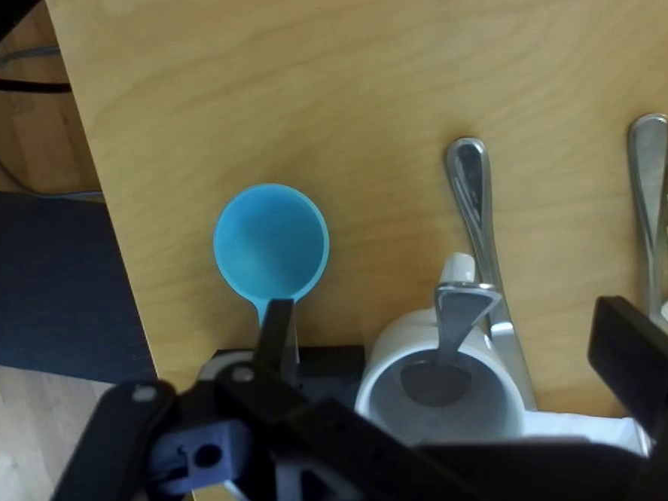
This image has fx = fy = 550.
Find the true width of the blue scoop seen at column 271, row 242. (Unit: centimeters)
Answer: approximately 7.3 centimeters
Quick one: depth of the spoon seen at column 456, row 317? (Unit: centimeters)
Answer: approximately 22.1 centimeters
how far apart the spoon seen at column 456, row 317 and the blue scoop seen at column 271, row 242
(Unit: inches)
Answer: approximately 6.9 inches
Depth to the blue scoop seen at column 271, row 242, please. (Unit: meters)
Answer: approximately 0.366 meters
